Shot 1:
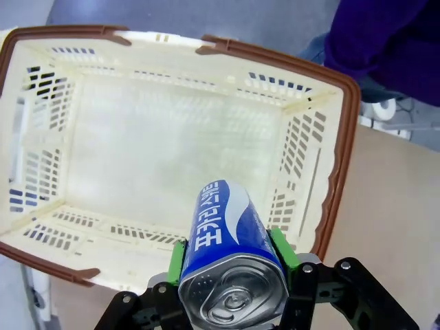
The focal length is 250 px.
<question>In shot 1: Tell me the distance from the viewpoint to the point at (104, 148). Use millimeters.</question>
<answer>376</answer>
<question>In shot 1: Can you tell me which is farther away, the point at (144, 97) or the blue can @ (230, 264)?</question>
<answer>point at (144, 97)</answer>
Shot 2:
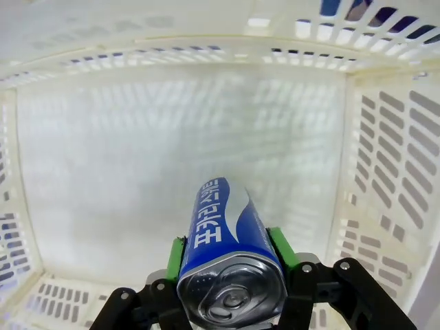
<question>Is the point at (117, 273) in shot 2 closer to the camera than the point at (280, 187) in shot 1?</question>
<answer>yes</answer>
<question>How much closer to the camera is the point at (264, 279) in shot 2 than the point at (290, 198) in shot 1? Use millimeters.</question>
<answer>237</answer>
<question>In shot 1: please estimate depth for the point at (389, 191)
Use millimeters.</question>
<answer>472</answer>
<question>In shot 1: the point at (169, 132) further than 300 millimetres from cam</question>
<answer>yes</answer>
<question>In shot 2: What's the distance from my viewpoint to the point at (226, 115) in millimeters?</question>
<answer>209</answer>
